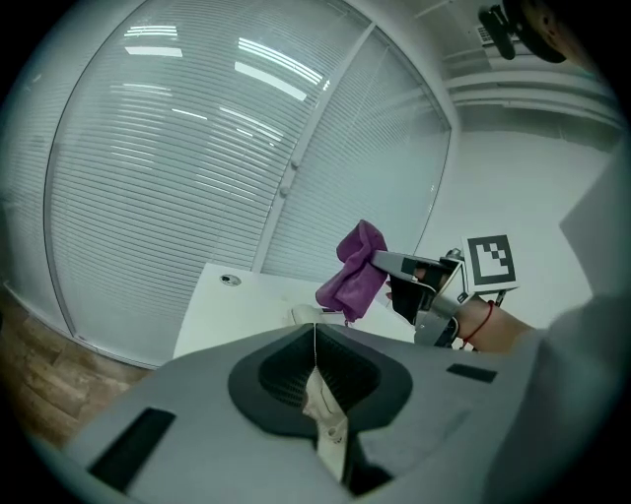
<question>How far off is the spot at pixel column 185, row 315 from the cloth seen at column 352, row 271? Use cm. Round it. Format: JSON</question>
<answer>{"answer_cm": 34}</answer>
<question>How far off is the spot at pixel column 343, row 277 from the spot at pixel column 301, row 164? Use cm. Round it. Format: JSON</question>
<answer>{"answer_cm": 48}</answer>
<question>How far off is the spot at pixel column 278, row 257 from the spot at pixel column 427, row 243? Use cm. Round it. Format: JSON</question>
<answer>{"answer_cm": 106}</answer>
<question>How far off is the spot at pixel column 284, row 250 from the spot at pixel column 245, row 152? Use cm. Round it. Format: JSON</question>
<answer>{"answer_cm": 39}</answer>
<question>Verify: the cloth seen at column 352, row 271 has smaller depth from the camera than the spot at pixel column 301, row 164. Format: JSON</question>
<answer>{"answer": true}</answer>
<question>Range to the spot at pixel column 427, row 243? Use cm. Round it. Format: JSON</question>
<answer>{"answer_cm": 98}</answer>
